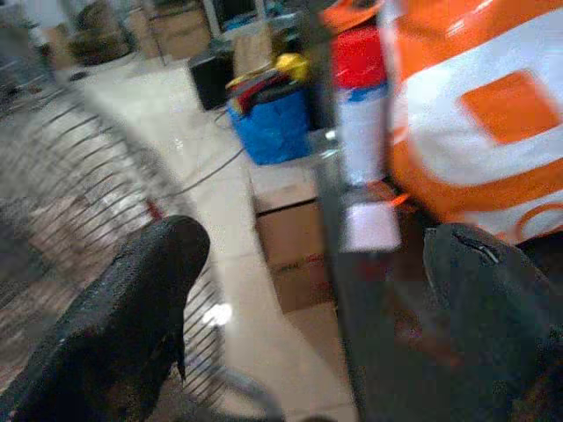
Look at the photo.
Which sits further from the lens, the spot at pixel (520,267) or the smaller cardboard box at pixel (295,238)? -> The smaller cardboard box at pixel (295,238)
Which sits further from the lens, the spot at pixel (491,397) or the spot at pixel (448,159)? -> The spot at pixel (448,159)
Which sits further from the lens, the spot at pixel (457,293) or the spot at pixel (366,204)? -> The spot at pixel (366,204)
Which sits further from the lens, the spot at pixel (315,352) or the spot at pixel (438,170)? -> The spot at pixel (315,352)
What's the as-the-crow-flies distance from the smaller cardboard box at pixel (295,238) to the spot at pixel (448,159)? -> 0.624 m
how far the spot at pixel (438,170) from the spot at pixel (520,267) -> 0.311 m
